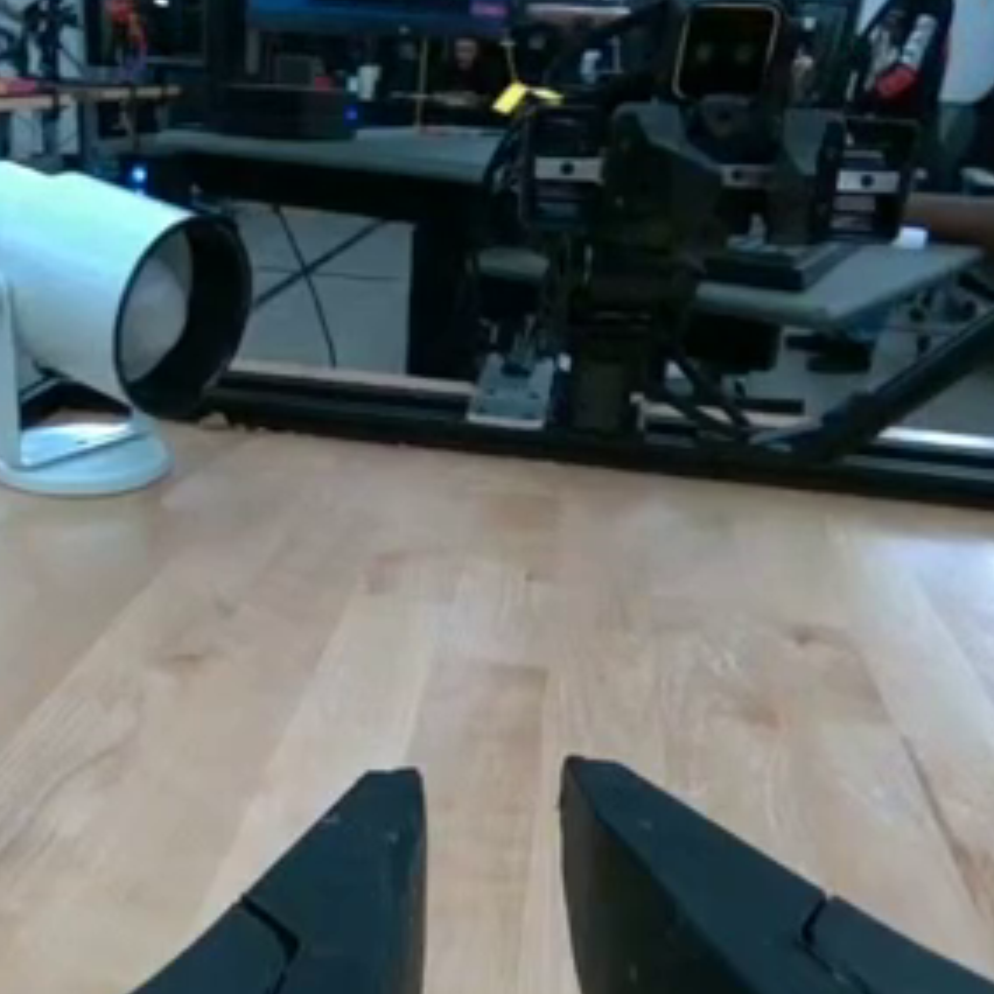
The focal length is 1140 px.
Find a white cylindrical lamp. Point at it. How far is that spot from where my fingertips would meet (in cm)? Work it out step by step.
Where the fingertips would meet: pixel (486, 790), depth ≈ 11.0 cm
White cylindrical lamp: pixel (75, 302), depth ≈ 57.1 cm
Forward = object depth - fingertip depth = 57.1 - 11.0 = 46.1 cm
Right of the fingertips ≈ -16.4 cm
Down from the fingertips ≈ -16.5 cm
Total distance = sqrt(forward^2 + right^2 + down^2) = sqrt(46.1^2 + (-16.4)^2 + (-16.5)^2) = 51.6 cm
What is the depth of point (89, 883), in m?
0.35
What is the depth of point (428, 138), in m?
1.28
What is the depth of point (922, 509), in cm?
71.9
